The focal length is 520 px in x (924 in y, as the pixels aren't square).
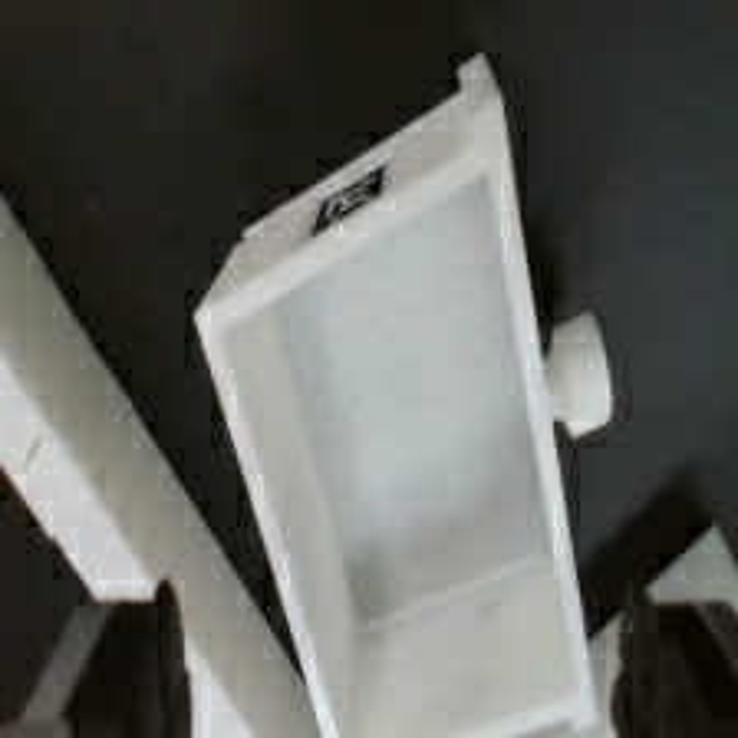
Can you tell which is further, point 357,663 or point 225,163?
point 357,663

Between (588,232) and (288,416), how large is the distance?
103mm

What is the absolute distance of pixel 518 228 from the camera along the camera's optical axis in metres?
0.128

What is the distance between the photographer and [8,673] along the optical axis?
0.237 m

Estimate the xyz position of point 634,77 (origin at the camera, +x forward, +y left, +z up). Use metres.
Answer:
(0.153, -0.076, 0.047)

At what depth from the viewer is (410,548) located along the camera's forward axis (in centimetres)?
20.1

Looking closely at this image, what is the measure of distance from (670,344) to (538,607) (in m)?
0.067

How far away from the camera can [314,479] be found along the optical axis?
192 millimetres

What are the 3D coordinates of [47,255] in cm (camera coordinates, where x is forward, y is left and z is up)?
(18.3, 11.5, 2.1)

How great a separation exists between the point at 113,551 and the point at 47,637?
0.281ft

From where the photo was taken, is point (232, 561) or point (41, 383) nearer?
point (41, 383)

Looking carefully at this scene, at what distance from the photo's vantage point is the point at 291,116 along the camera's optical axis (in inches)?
6.48

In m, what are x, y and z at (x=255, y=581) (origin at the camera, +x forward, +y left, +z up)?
(0.211, 0.048, -0.050)

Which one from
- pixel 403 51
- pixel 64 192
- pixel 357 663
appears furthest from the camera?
pixel 357 663

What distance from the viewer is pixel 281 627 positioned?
0.218m

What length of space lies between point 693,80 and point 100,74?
0.181m

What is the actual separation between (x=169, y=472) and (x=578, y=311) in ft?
0.494

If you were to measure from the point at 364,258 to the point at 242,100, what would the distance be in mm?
48

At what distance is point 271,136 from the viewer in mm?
167

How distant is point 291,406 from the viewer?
181 millimetres

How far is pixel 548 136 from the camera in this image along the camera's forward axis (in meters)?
0.159

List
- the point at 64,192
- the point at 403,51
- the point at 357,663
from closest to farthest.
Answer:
the point at 403,51 → the point at 64,192 → the point at 357,663

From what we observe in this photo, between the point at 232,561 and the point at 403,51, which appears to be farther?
the point at 232,561
